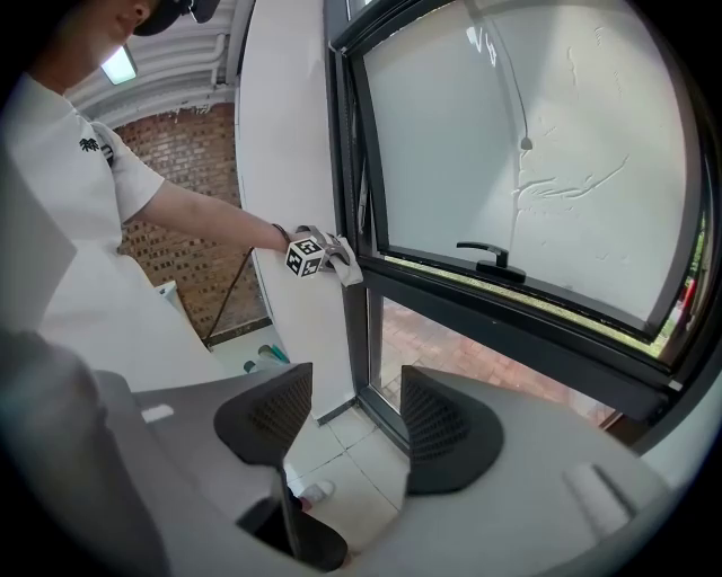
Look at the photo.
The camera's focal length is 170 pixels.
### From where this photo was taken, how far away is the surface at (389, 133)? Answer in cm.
It's 39 centimetres away.

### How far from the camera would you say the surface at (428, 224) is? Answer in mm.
Around 429 millimetres.

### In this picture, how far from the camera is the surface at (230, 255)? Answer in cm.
Somewhere near 130 centimetres.

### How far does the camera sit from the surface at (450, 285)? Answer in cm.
32 centimetres from the camera.

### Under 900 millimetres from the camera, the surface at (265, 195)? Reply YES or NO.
YES

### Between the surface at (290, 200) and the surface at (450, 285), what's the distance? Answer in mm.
Around 467 millimetres, point to point.

